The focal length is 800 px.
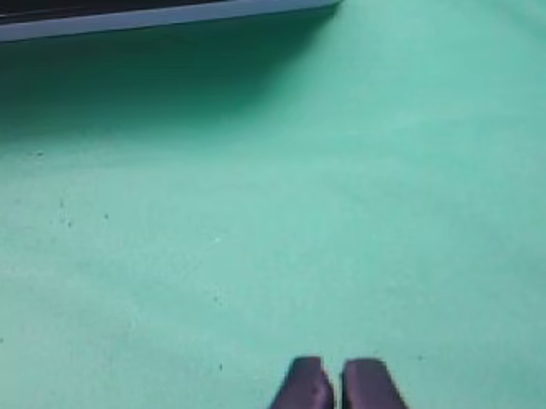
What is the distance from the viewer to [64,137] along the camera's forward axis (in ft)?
1.355

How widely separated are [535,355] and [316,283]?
0.281 feet

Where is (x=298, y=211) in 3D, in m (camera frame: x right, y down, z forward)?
(0.011, 0.003, 0.346)

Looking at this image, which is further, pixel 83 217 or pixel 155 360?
pixel 83 217

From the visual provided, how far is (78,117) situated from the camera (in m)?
0.426

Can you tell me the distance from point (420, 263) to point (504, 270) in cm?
3.2

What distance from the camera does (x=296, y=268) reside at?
0.320 m

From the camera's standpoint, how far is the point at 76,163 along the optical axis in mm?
395

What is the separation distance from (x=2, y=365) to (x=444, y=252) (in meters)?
0.170

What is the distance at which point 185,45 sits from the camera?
0.469 m

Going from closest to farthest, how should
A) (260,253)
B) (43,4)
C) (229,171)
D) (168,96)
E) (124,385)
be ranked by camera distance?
(124,385), (260,253), (229,171), (168,96), (43,4)

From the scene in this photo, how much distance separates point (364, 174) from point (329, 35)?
129 millimetres

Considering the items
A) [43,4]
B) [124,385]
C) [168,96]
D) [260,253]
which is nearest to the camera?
[124,385]

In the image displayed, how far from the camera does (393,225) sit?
33.1 centimetres

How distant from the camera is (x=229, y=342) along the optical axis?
11.66 inches

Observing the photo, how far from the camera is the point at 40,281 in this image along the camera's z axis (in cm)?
33.5

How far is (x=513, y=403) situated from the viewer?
261 mm

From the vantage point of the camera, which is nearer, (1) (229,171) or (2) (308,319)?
(2) (308,319)

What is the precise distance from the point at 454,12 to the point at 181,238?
0.222m

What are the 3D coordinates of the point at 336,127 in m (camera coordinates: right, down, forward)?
(0.031, -0.038, 0.389)

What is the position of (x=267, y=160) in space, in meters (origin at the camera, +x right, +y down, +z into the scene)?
(-0.003, -0.021, 0.376)

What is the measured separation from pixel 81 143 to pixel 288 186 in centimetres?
11.4
